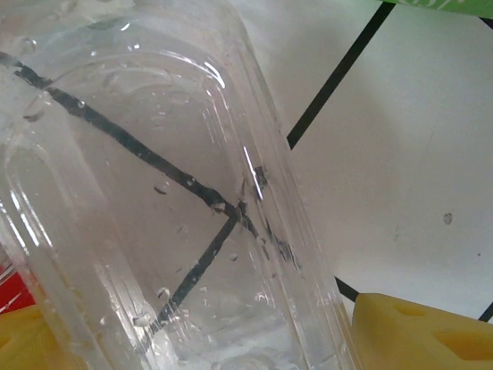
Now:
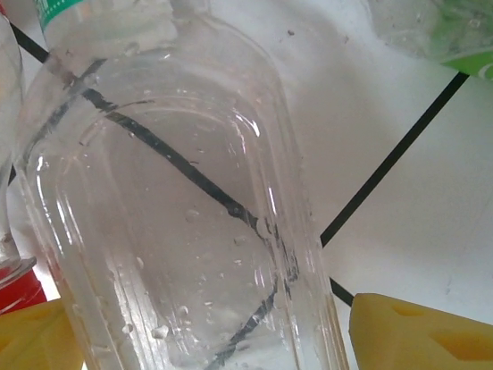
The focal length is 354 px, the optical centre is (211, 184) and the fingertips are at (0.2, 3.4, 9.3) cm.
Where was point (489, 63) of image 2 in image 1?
out of view
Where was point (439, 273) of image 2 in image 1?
[386, 220]
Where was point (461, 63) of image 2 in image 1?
out of view
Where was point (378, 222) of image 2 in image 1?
[312, 169]
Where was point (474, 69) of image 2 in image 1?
out of view
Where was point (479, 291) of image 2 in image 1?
[430, 234]
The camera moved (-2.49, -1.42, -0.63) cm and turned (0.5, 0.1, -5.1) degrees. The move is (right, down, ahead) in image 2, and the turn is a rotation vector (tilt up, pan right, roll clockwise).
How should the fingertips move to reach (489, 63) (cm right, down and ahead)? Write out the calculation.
In image 1: out of view, so can't triangulate
Depth ≈ 9.6 cm
Right of the camera = (x - centre x) · depth / focal length = (489 - 211) · 9.6 / 354 = 7.5 cm
Down from the camera = (y - centre y) · depth / focal length = (63 - 184) · 9.6 / 354 = -3.3 cm
From the fingertips = (right, down, depth) - fingertips = (7.5, -3.3, 9.6) - (0.2, 3.4, 9.3) = (7.3, -6.7, 0.3) cm
If I closed now, would that point be between the fingertips? no
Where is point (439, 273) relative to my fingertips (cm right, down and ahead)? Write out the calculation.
In image 1: (386, 220)
Lens distortion: small
Corrected for the turn = (386, 220) rotated by (-0.5, -0.1, 5.1) degrees = (381, 238)
Shift in x = 381 - 439 = -58 px
Pixels from centre = 381 - 211 = 170 px
Depth = (focal length · move right - pixels from centre · move ahead) / shift = (354 · (-2.49) - 170 · (-0.63)) / (-58) = (-881.46 - (-107.1)) / (-58) = -774.36 / (-58) = 13.4 cm
Right of the camera = (x - centre x) · depth / focal length = (439 - 211) · 13.4 / 354 = 8.6 cm
Down from the camera = (y - centre y) · depth / focal length = (273 - 184) · 13.4 / 354 = 3.4 cm
From the fingertips = (right, down, depth) - fingertips = (8.6, 3.4, 13.4) - (0.2, 3.4, 9.3) = (8.4, 0.0, 4.1) cm
If I closed now, would that point be between the fingertips? no
